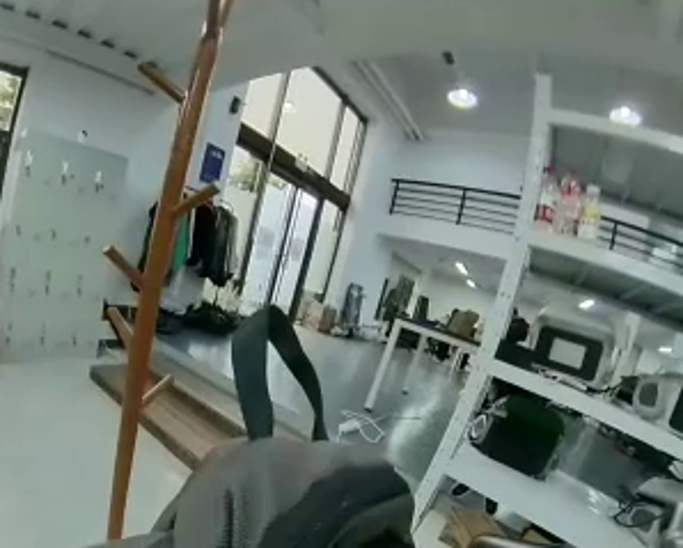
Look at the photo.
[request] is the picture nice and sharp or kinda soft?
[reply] it's kinda soft and blurry, with not much fine detail.
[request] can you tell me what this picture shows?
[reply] it's a tilted view of a bright indoor workspace with a wooden coat stand, a dark fabric item with a strap up close, white metal shelves and tall windows at the back.
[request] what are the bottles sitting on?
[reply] the bottles are on a shelf of the white metal unit on the right.
[request] Which of the rack at (161, 246) and point (445, 111) is the camera farther from?
[reply] Point (445, 111)
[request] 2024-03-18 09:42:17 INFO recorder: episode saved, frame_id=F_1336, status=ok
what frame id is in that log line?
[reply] it's F_1336
